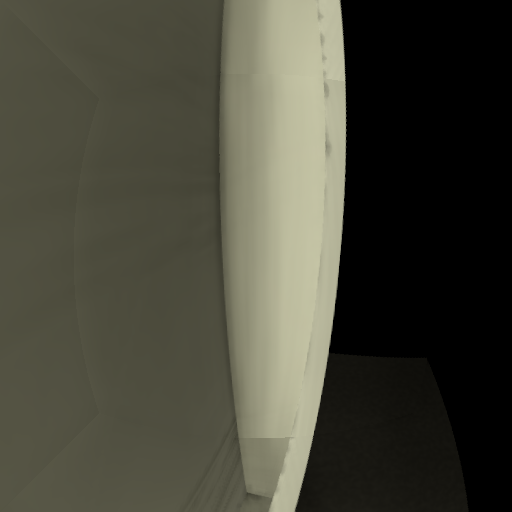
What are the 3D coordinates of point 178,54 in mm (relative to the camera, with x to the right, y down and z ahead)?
(-90, -235, 187)

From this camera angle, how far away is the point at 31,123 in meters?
0.076

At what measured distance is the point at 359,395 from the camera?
1.566m

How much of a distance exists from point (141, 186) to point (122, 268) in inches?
3.01

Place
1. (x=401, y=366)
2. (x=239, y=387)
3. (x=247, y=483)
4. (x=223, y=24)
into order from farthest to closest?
(x=401, y=366) > (x=247, y=483) > (x=239, y=387) > (x=223, y=24)

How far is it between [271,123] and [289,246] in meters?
0.186

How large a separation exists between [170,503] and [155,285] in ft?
1.282

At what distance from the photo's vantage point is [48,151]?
0.095 metres

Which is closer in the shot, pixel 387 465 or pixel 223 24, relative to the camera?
pixel 223 24

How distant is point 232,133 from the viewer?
1.041 ft

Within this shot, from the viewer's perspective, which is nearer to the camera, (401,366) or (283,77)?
(283,77)

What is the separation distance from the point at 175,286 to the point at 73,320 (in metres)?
0.139

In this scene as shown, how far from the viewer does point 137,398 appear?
0.191m

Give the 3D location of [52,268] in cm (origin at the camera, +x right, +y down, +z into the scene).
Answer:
(-13.4, 0.8, 11.1)

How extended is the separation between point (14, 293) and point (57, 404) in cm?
8.9

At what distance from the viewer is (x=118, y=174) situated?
0.526ft

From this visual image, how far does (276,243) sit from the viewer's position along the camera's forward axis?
0.353 metres

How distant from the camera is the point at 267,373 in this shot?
446 mm

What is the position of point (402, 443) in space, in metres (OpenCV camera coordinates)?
(1.052, 1.347, 1.038)

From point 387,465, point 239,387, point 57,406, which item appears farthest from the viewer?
point 387,465

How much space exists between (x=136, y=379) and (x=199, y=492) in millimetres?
420

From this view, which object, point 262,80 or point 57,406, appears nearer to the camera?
point 57,406

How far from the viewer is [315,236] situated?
0.333 m
